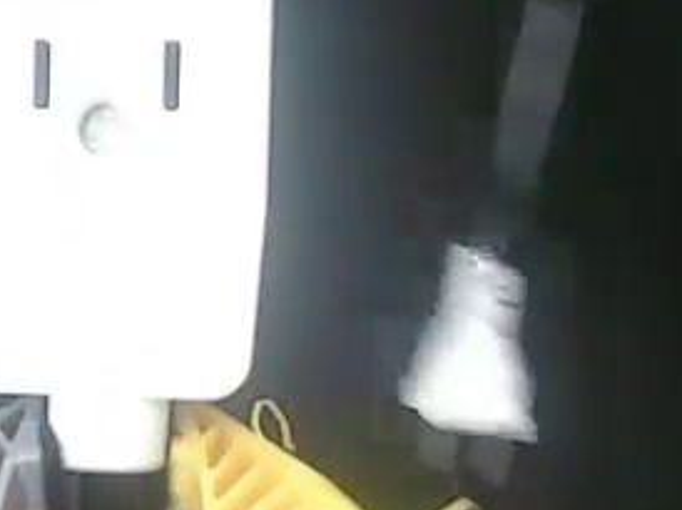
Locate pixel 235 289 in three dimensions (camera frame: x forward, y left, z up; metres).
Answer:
(0.115, 0.011, -0.004)

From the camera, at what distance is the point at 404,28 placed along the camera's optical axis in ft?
0.826

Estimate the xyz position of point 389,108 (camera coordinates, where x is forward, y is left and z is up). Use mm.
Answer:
(254, -11, 33)

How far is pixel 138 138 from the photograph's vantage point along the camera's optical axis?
0.113 meters

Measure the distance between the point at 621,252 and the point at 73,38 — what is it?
177mm

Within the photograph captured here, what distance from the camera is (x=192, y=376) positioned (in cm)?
11.6

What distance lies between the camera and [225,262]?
0.377 ft

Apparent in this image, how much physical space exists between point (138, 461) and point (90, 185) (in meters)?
0.031

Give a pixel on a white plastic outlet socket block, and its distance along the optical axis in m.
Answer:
(113, 128), 0.112 m

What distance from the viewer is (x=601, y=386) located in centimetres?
26.7

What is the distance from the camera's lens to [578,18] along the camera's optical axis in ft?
0.833

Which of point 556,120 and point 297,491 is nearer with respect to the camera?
point 297,491

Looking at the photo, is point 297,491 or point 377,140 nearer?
point 297,491

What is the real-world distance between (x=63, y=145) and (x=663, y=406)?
0.191 metres

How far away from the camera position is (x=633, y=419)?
0.882 ft

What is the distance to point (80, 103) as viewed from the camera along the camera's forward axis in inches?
4.40

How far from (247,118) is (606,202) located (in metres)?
0.161
